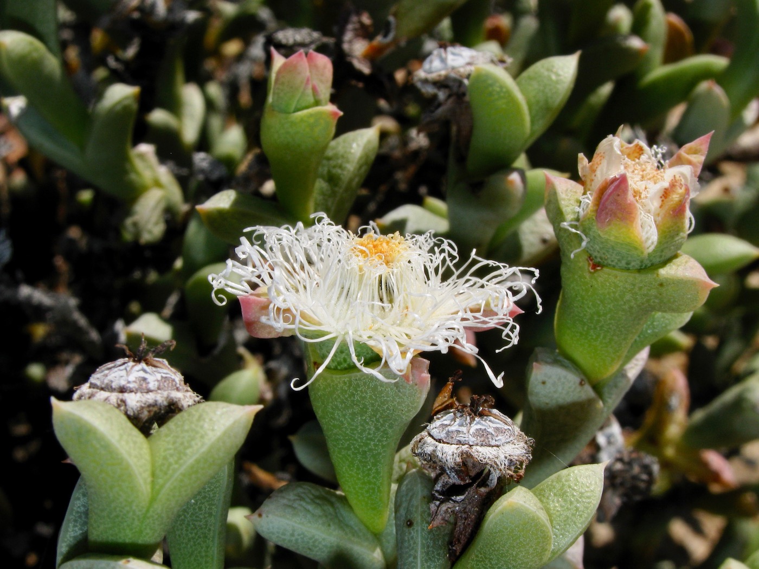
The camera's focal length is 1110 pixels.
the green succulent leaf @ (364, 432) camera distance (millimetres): 116
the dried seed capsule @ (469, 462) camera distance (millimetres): 111
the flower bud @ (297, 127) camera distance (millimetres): 127
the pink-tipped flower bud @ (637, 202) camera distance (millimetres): 116
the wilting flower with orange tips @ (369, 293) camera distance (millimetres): 118
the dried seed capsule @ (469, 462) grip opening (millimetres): 11
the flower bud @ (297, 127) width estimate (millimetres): 8
